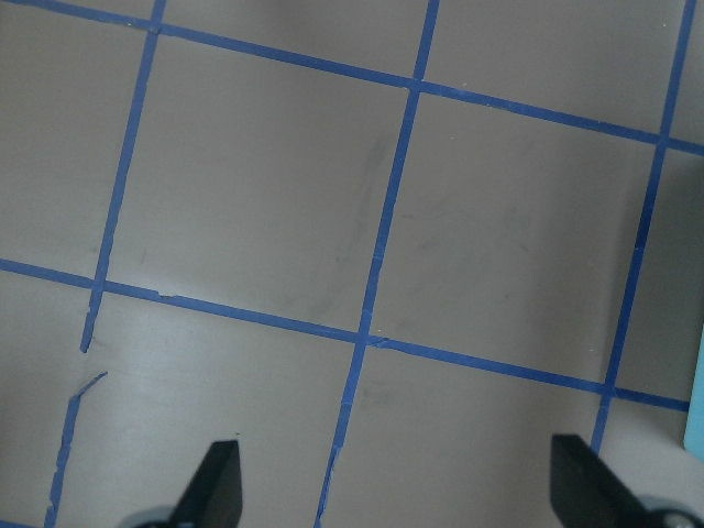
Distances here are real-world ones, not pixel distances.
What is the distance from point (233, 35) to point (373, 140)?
0.158 meters

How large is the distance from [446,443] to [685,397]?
23.2 cm

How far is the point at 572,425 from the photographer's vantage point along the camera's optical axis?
0.478m

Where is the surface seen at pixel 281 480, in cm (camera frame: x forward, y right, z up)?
(47.3, -7.2, -20.5)

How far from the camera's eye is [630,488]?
0.482m

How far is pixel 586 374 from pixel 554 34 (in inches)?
12.49

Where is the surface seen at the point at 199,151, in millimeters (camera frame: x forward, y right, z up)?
(462, -145, 99)

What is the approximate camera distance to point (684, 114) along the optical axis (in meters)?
0.472

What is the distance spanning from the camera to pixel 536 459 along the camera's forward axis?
0.479m

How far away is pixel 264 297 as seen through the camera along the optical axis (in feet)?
1.534

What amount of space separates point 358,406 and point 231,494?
1.143ft

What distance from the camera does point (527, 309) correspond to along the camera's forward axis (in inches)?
18.66

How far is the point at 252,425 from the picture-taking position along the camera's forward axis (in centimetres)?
47.1

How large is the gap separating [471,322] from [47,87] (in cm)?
44.2

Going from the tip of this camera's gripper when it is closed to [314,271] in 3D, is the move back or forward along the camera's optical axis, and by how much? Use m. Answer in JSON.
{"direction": "forward", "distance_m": 0.308}

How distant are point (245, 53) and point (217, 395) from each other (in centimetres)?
31.4

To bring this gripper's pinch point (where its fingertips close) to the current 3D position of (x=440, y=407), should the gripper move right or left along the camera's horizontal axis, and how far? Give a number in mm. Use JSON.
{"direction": "right", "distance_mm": 66}

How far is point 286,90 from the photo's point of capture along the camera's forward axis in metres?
0.463

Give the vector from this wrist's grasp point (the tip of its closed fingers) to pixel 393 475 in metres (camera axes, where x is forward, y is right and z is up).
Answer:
(0.316, 0.021, -0.142)

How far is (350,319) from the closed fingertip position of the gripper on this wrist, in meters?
0.311

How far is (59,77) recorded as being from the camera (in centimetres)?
45.7

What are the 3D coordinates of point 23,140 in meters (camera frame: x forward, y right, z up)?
(0.458, -0.303, 0.109)
